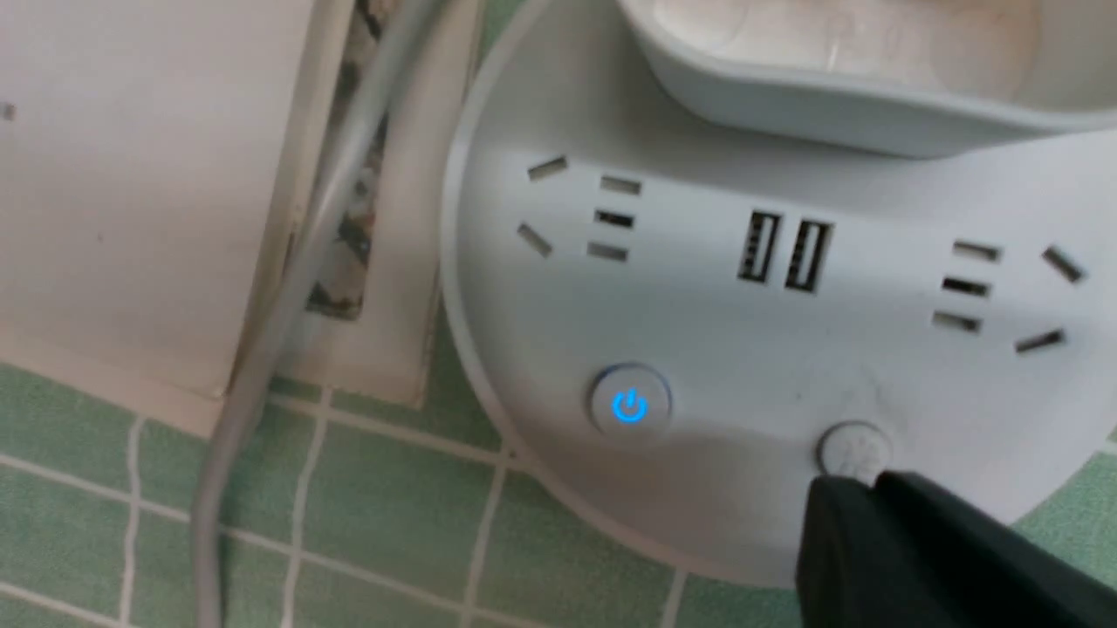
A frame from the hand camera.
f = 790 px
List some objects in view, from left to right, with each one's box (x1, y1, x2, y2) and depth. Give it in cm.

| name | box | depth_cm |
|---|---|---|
| gray cable | [191, 0, 445, 628] | 16.4 |
| white round power strip | [442, 0, 1117, 586] | 14.9 |

